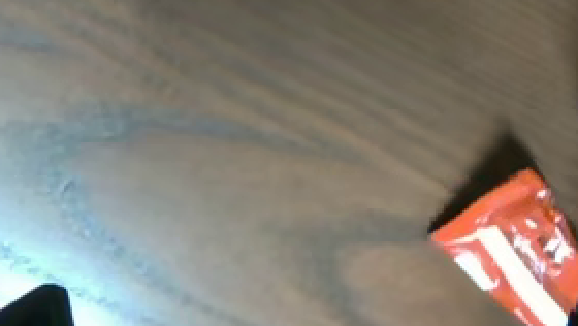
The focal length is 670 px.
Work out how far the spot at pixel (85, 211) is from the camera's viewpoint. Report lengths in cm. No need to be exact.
25 centimeters.

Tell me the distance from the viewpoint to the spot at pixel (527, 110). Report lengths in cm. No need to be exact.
29 centimeters.

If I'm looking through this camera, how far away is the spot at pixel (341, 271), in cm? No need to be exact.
28 centimeters.

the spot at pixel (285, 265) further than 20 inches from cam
No.

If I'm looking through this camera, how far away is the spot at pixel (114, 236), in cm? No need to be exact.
25 centimeters.

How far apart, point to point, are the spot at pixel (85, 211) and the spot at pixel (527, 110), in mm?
188 millimeters.

